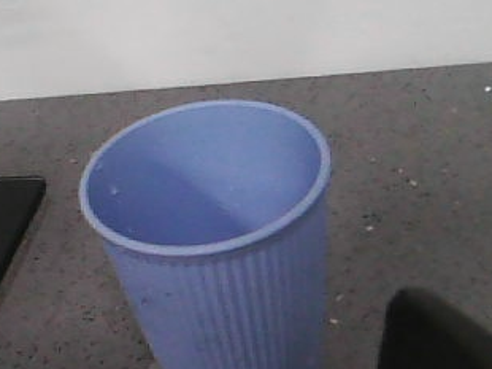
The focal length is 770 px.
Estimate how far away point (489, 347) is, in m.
0.085
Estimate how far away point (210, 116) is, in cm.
28.6
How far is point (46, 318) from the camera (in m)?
0.364
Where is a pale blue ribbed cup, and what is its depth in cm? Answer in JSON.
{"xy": [203, 199], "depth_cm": 29.9}
